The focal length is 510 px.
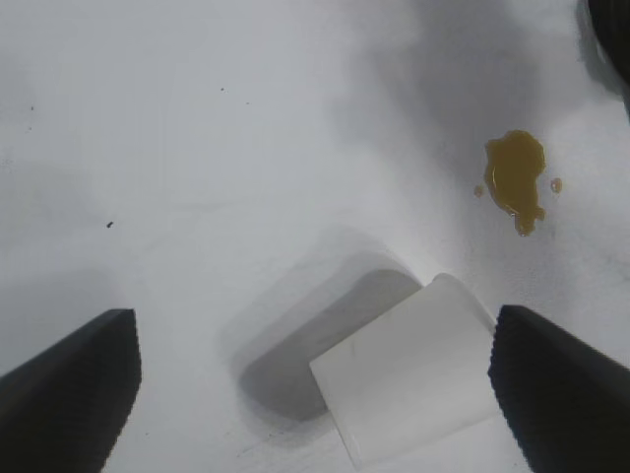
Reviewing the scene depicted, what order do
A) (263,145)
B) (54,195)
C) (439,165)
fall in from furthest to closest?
(439,165) > (263,145) > (54,195)

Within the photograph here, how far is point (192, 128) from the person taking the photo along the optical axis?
0.228 m

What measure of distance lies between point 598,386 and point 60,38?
0.220 m

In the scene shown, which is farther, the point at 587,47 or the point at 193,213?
the point at 587,47

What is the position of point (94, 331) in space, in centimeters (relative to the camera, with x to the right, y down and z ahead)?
(-4.6, 2.2, 10.4)

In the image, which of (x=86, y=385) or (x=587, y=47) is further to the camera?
(x=587, y=47)

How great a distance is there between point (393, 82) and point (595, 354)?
0.193 m

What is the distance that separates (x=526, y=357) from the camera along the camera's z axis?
107 mm

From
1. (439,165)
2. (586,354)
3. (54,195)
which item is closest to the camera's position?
(586,354)

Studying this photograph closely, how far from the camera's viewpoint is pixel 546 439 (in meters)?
0.100

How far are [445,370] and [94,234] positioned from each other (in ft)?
0.643

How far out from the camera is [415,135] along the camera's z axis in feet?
0.883

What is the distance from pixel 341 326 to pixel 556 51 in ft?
0.658

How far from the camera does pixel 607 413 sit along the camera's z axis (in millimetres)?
80

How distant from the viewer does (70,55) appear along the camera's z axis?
0.209 metres

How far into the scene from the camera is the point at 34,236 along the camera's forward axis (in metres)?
0.210

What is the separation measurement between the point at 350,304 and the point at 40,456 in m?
0.190

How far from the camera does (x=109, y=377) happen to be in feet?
0.352

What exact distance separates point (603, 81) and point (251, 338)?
25.6 centimetres

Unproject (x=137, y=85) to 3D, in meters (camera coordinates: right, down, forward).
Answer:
(-0.079, -0.059, 0.219)

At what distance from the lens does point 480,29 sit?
27.8cm

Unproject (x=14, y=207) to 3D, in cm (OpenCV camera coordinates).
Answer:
(-12.3, -0.6, 20.6)

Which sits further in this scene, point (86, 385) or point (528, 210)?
point (528, 210)
